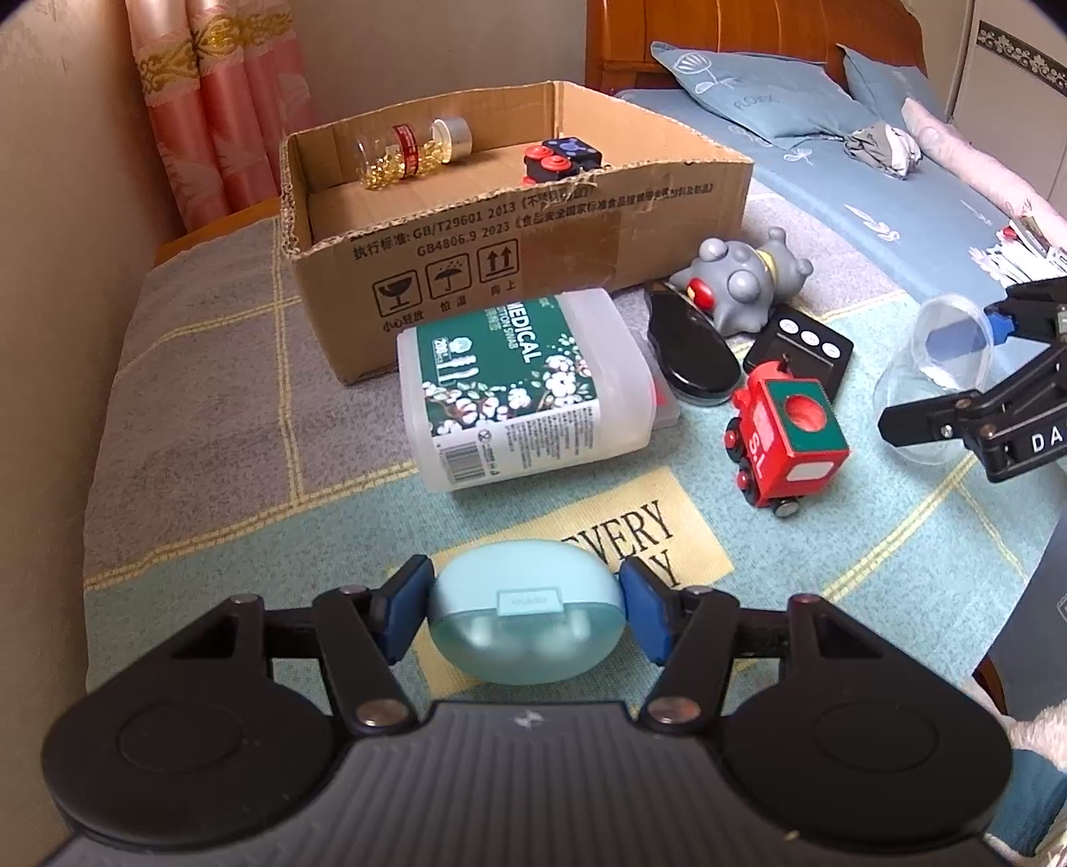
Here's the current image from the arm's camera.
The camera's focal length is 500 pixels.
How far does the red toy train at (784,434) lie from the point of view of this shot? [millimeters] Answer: 152 millimeters
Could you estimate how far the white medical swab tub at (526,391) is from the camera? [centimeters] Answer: 15.7 centimeters
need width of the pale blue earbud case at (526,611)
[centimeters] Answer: 5.3 centimeters
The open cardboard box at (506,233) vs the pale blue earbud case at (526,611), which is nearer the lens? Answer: the pale blue earbud case
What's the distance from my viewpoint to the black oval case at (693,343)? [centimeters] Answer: 23.1 centimeters
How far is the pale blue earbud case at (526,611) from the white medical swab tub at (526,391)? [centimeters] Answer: 6.8 centimeters
